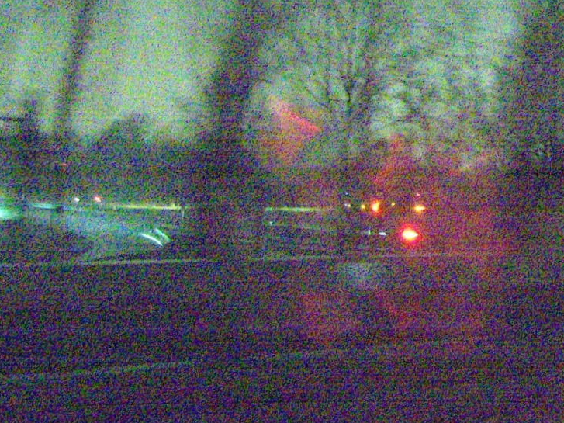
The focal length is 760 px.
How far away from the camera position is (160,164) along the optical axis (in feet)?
96.2

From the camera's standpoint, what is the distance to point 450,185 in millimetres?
35738

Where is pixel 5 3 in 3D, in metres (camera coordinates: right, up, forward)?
(-5.84, 4.30, 17.38)

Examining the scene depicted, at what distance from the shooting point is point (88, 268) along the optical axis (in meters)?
3.43

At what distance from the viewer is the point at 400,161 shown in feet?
88.3

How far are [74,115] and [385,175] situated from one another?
18960 millimetres

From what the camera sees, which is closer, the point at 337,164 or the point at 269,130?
the point at 269,130

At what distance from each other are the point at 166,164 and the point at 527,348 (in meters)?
19.3

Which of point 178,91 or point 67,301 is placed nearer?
point 67,301

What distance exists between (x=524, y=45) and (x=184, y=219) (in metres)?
5.74

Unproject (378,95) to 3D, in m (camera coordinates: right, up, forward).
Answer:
(3.11, 3.56, 24.23)

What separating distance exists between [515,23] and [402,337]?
7012mm

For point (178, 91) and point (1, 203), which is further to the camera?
point (178, 91)

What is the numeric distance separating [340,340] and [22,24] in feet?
31.2

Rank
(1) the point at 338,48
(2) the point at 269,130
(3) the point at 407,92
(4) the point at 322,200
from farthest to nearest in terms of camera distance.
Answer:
(4) the point at 322,200
(3) the point at 407,92
(1) the point at 338,48
(2) the point at 269,130

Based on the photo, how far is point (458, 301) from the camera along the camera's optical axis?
14.0ft

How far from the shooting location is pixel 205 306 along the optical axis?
368 centimetres

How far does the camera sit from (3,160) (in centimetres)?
1413

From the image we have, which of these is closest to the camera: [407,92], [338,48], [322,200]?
[338,48]

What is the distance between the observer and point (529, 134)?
499 inches

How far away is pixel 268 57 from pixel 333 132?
3444 centimetres

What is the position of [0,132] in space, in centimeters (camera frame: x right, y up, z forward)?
(-587, 162, 1724)

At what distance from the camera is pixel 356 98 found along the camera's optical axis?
2158cm
